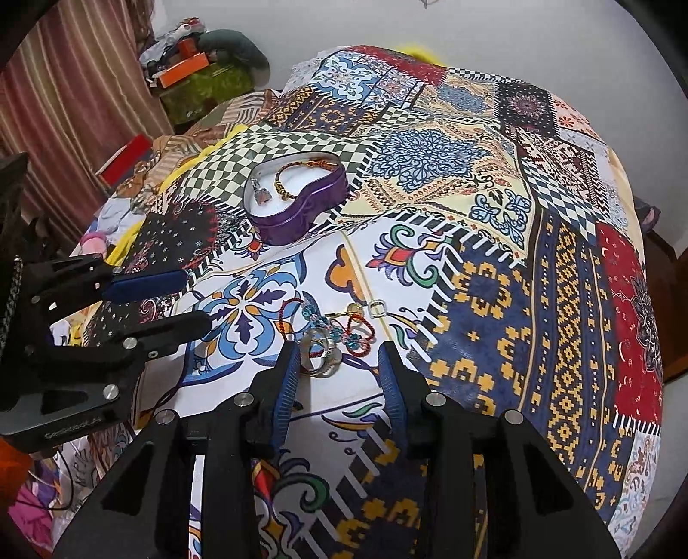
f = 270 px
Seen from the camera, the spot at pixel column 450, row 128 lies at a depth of 0.278 metres.
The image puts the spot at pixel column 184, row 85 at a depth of 0.966 metres.
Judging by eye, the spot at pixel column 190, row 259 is 0.230 metres from the camera.
